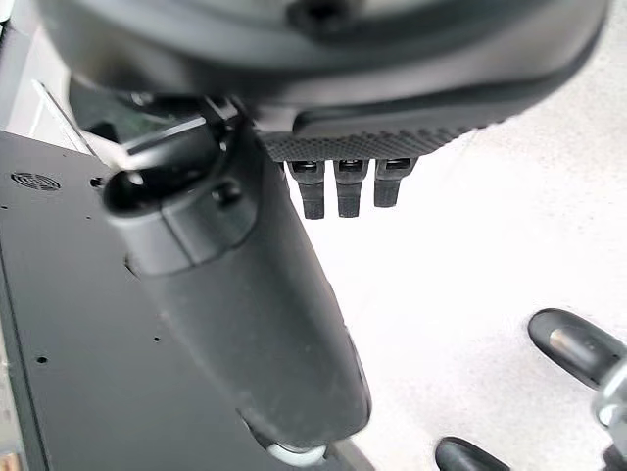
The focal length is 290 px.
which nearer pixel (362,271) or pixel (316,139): Pixel (316,139).
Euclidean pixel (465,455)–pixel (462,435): 2.8 cm.
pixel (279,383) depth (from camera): 6.8 cm.
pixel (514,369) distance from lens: 41.6 cm.
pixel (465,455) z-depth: 43.5 cm.
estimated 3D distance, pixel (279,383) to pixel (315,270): 2.7 cm.
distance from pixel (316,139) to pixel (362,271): 47.7 cm.
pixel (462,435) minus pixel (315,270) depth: 37.0 cm.
